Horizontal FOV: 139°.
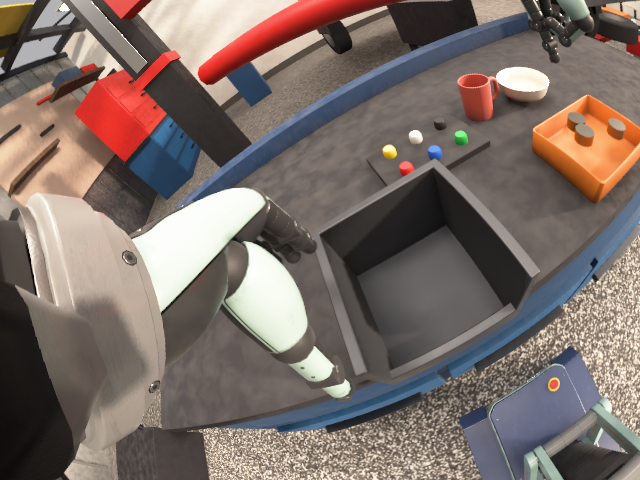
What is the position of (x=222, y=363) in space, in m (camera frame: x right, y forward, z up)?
(-0.185, 0.440, -0.235)

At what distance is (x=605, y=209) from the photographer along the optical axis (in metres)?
0.227

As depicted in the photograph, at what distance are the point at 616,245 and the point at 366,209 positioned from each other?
90.1 centimetres

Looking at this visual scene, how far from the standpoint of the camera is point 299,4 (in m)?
0.839

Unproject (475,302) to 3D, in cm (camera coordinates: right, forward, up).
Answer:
(19.3, 28.1, -7.8)

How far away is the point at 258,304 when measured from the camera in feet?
0.288

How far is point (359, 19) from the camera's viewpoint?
15.919 feet

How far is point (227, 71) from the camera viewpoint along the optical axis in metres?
1.330

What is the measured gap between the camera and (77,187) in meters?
2.813

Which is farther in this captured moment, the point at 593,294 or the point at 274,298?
the point at 593,294

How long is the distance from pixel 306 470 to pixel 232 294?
136.5 centimetres

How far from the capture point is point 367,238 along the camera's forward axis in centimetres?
33.7

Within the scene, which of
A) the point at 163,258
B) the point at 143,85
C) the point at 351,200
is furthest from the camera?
the point at 143,85

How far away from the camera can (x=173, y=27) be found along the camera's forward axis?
3945 millimetres

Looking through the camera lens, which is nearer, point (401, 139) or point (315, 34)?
point (401, 139)

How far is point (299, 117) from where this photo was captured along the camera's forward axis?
2.355ft

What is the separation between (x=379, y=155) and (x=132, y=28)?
179.9 cm

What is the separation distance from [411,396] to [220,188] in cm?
90.4

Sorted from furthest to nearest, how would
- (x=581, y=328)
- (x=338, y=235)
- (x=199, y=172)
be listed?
1. (x=199, y=172)
2. (x=581, y=328)
3. (x=338, y=235)

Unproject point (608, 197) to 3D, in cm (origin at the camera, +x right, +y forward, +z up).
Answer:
(45.3, 22.9, 6.7)

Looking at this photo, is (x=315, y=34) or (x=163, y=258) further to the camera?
(x=315, y=34)

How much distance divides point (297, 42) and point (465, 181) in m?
6.610

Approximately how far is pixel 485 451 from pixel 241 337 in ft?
2.989
